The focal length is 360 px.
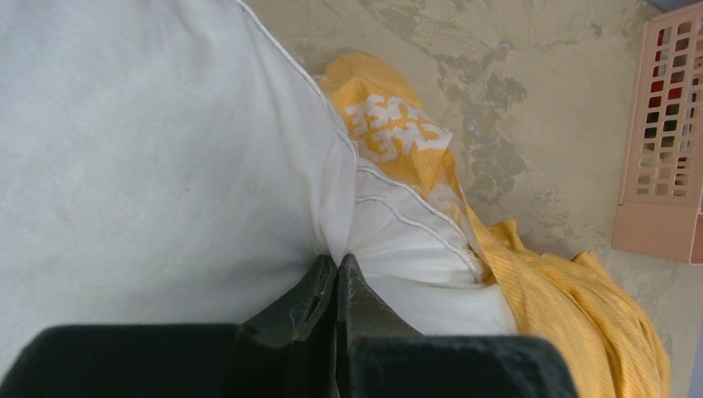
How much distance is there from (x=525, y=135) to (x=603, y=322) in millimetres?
236

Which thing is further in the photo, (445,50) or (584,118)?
(584,118)

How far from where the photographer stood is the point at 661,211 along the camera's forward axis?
1.487 feet

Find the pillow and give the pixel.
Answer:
[149,150]

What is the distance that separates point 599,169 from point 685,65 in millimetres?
159

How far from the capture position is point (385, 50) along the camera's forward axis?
0.342 metres

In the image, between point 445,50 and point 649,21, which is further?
point 649,21

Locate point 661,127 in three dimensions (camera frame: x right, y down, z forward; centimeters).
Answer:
(40.4, -10.0, 46.6)

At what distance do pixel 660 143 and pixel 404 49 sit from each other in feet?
1.247

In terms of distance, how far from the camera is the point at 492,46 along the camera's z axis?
1.287 ft

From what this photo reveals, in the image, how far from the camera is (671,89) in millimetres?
461

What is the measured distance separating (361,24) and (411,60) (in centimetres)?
6.0

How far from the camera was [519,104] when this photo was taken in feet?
1.361

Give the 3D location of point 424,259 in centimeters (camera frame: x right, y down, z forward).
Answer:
(3.4, 2.8, 17.6)

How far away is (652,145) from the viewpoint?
473mm

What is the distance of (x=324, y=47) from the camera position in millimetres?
319

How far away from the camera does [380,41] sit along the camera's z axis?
34.0 centimetres

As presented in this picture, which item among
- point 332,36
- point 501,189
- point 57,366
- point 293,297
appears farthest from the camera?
point 501,189
